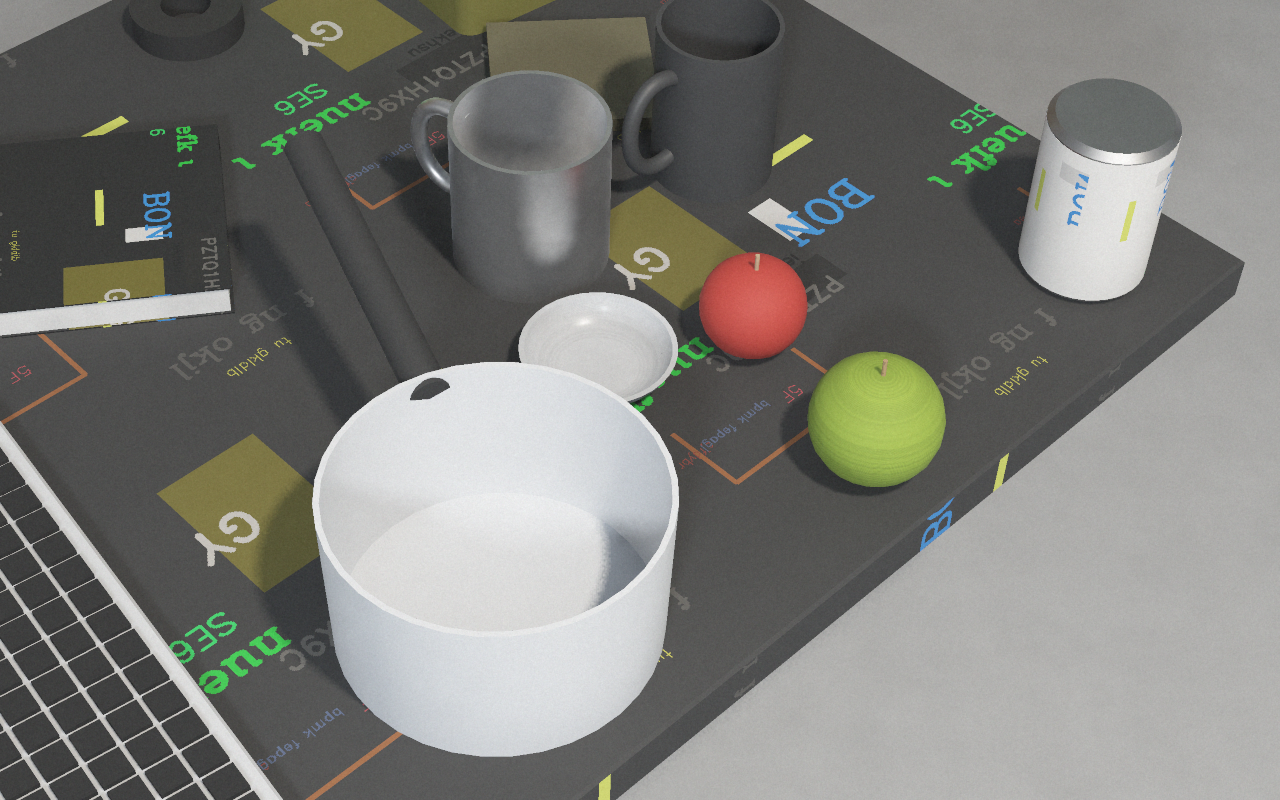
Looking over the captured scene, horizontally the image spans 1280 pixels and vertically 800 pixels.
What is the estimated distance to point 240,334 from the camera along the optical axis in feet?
3.967

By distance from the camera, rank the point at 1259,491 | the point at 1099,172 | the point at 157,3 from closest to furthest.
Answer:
the point at 1099,172, the point at 157,3, the point at 1259,491

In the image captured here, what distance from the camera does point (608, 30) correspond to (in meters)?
1.398

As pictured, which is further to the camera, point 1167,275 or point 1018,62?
point 1018,62

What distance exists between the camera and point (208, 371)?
118.9 cm

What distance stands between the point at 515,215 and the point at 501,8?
0.269 m

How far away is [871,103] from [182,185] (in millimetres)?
430

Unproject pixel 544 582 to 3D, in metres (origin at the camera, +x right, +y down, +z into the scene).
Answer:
(-0.048, 0.092, 1.088)

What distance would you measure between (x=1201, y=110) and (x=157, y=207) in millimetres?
1453

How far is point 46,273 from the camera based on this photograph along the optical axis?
1.210 m

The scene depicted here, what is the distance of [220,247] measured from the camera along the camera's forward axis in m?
1.229

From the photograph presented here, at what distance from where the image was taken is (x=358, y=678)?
102.5 cm

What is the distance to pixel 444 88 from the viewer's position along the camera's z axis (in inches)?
53.81

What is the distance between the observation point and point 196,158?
1282 millimetres

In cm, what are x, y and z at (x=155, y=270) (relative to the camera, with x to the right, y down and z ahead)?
(-27.1, -7.3, 121.4)

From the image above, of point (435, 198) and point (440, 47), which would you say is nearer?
point (435, 198)

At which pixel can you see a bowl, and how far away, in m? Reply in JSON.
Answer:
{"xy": [603, 342], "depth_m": 1.208}

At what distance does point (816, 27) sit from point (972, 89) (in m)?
1.006
